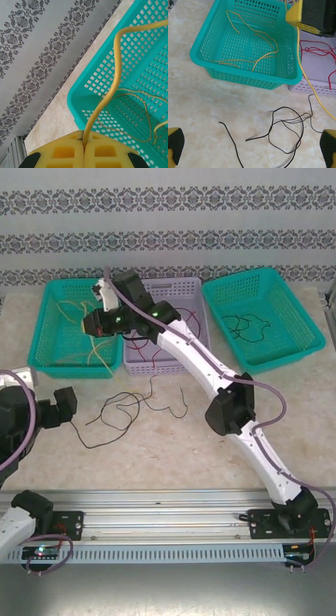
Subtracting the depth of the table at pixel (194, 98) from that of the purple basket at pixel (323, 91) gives 2.3in.
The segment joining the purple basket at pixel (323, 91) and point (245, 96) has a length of 9.2in.
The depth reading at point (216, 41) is 16.5in.
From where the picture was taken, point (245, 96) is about 15.3in away.
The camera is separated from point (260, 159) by 12.2in.
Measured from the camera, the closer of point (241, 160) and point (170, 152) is point (170, 152).
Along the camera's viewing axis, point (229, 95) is 14.9in out.
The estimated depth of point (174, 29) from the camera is 18.2in.
